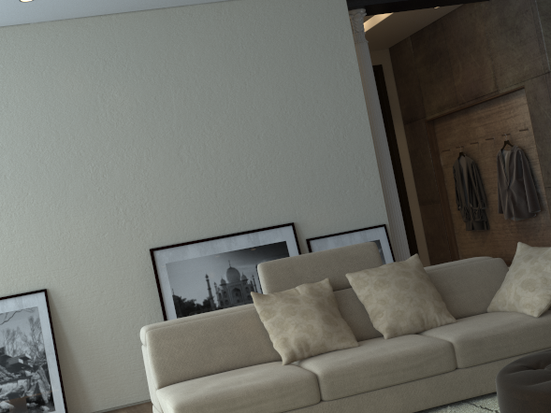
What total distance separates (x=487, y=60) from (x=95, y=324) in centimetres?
469

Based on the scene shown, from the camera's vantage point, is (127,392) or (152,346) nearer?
(152,346)

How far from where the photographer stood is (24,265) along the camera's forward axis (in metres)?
6.07

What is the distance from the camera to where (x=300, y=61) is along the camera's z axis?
22.3 ft

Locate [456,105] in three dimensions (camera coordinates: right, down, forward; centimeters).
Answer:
(193, -109, 905)

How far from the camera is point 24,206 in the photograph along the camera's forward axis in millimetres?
6094

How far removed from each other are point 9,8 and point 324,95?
258 centimetres

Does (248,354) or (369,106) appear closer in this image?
(248,354)

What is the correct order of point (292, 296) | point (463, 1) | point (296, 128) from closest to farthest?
point (292, 296), point (296, 128), point (463, 1)

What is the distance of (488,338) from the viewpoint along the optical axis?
465 centimetres

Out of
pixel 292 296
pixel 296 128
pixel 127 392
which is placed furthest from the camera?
pixel 296 128

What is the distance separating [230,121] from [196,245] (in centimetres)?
102

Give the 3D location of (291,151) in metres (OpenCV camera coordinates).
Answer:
(0.13, -0.44, 6.74)

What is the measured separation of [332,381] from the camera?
438 cm

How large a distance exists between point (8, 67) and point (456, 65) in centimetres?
482

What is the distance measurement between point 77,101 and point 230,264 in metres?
1.73

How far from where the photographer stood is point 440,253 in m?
9.98

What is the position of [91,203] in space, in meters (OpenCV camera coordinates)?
(-1.40, -0.02, 6.24)

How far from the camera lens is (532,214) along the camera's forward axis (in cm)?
817

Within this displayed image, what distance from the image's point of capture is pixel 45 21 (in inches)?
245

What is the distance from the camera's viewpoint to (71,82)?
6.25 meters

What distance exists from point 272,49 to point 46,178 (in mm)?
2102

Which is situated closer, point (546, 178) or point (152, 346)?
point (152, 346)
